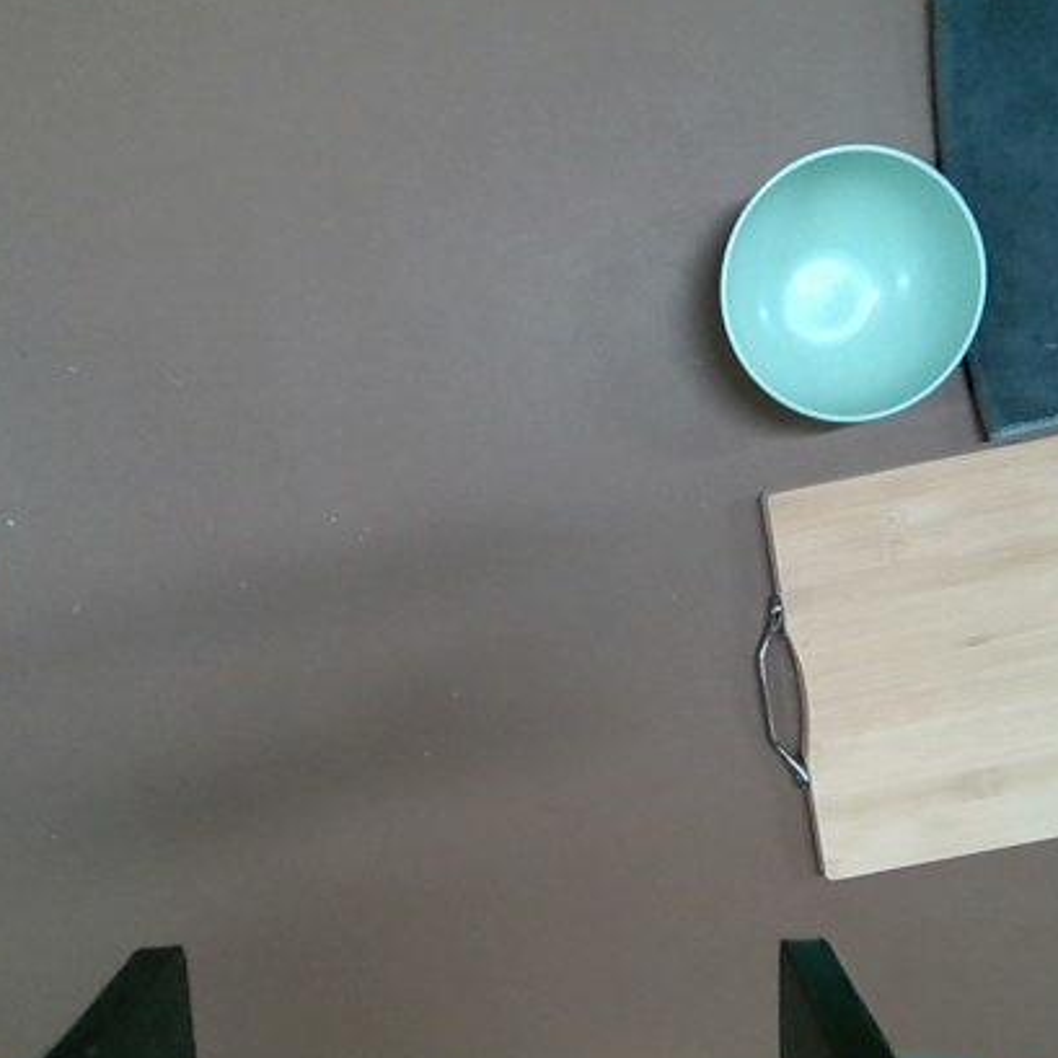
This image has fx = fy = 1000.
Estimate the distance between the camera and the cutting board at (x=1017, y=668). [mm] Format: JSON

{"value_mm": 575}

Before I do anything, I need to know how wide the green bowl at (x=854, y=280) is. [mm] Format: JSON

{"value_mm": 134}

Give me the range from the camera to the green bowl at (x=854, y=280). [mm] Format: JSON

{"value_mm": 536}

